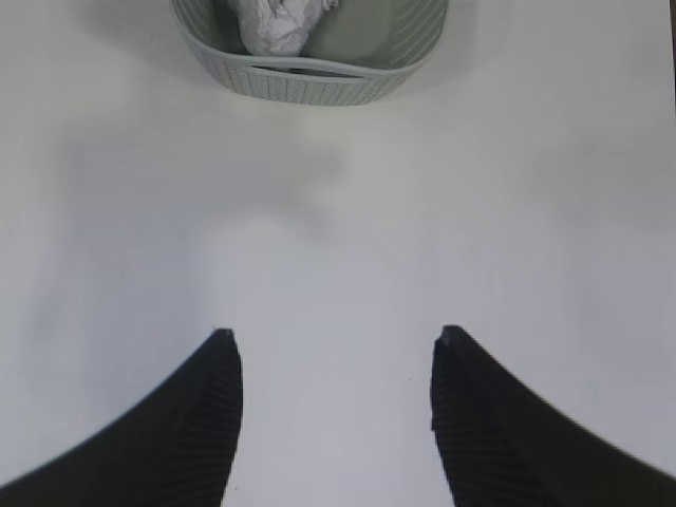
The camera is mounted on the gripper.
1. Please say distance from gripper finger tip until the basket near (318, 79).
Looks like 20.2 centimetres.
